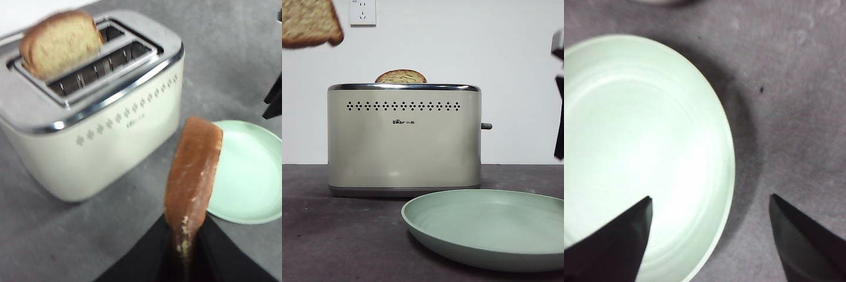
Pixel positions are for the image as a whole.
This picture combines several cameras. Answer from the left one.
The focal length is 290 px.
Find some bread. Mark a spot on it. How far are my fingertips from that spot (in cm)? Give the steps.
Where the fingertips would meet: at (187, 216), depth ~ 12.3 cm
Bread: at (194, 169), depth ~ 10.1 cm
Ahead = object depth - fingertip depth = 10.1 - 12.3 = -2.2 cm
Right of the fingertips ~ 0.2 cm
Down from the fingertips ~ -2.2 cm
Straight-line distance = sqrt(ahead**2 + right**2 + down**2) = sqrt((-2.2)**2 + 0.2**2 + (-2.2)**2) = 3.1 cm
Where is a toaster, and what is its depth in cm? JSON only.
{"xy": [91, 133], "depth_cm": 33.7}
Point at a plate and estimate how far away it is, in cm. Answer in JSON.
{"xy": [263, 185], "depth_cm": 48.7}
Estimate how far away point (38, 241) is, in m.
0.41
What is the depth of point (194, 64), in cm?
68.0
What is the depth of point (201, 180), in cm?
9.9
